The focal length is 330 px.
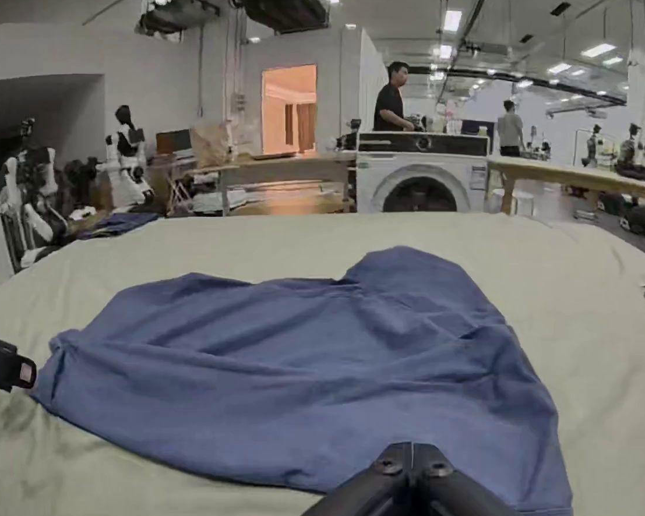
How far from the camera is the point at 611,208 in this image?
139.74 inches

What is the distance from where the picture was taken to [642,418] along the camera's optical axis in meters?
0.183

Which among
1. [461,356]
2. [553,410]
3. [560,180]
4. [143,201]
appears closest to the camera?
[553,410]

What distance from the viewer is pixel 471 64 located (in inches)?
264.13

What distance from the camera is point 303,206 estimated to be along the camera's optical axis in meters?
2.084

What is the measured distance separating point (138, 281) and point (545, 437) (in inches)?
28.82

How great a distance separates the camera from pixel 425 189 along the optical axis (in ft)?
4.725

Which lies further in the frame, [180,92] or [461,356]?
[180,92]

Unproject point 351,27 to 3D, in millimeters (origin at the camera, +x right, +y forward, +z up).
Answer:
(256, 5417, 4393)

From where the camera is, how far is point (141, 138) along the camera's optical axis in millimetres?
3558

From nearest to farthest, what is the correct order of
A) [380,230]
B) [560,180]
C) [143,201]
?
[380,230] → [560,180] → [143,201]

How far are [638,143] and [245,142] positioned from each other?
5143mm

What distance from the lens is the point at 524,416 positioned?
21.9cm

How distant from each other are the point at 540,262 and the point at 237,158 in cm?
172.3

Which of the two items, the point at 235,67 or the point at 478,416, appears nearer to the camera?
the point at 478,416

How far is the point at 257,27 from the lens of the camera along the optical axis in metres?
5.703

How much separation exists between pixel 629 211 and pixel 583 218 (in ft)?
2.393

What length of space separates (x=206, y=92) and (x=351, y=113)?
9.161 feet

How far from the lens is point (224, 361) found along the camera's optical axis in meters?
0.346

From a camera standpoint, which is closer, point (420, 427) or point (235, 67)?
point (420, 427)

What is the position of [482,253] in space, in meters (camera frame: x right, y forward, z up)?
(0.331, 0.638, 0.016)

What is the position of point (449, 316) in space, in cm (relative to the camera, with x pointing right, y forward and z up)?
(15.1, 37.1, -6.9)

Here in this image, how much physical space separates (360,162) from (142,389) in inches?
51.38
